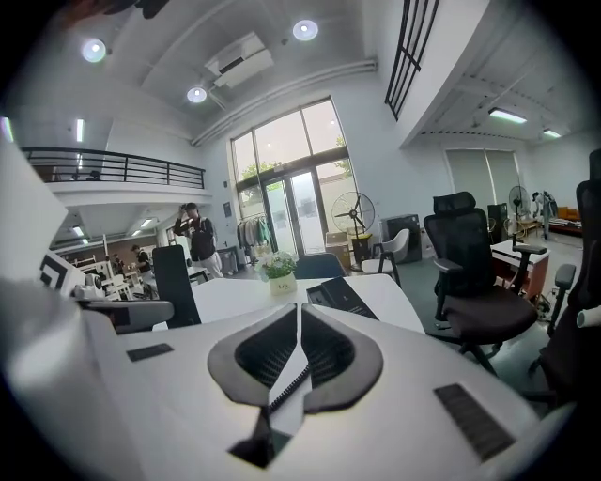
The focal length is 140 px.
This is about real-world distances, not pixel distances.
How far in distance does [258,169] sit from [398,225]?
13.232 ft

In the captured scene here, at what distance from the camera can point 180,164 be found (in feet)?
11.565

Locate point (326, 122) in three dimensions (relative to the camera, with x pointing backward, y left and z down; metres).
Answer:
(-3.290, -0.702, -3.152)

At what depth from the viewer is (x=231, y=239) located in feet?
13.941

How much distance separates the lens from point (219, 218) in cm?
433.4

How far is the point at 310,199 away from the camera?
3743 mm

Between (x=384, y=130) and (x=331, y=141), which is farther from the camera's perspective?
(x=331, y=141)

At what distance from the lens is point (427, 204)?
98.24 inches

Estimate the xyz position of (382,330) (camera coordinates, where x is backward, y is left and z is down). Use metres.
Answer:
(-0.062, -0.044, 0.051)

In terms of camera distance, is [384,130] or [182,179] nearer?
[384,130]

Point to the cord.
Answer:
(286, 386)

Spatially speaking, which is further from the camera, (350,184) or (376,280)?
(350,184)

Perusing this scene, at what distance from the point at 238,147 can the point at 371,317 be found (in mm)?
5670

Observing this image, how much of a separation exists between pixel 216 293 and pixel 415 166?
13.088ft

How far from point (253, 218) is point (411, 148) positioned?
4.634m

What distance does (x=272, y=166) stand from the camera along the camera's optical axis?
154.82 inches

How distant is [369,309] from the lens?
299 millimetres

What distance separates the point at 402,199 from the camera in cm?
270.6
